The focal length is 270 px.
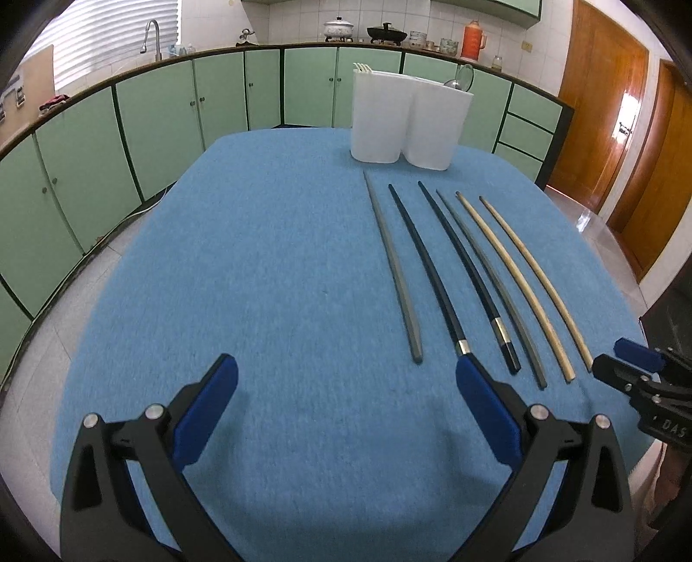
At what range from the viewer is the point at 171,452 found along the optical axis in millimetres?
51

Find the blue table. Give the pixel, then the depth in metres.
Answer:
(259, 281), 0.179 metres

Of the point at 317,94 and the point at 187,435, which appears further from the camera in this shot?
the point at 317,94

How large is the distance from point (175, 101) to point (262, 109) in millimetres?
818

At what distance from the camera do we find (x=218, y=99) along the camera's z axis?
117.5cm

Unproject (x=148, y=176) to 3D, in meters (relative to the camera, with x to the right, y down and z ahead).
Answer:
(-1.036, -0.560, 1.005)

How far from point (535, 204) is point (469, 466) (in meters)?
0.38

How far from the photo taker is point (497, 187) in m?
0.33

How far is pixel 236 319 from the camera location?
0.16 meters

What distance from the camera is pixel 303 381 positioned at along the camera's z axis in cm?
13.5

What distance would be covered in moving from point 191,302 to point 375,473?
0.16m

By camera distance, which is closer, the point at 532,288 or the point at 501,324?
the point at 501,324

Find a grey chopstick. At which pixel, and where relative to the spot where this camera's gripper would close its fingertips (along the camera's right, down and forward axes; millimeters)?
(396,272), offset (36, -44, 60)

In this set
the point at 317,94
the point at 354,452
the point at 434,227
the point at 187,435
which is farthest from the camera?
the point at 317,94

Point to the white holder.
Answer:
(409, 121)

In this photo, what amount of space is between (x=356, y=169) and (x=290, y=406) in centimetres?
27.6

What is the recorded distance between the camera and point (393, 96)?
0.25 meters

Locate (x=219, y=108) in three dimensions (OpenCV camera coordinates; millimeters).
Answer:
(-784, -1081, 1226)

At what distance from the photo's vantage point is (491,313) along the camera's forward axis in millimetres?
169

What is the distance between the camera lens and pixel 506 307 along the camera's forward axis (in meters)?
0.18
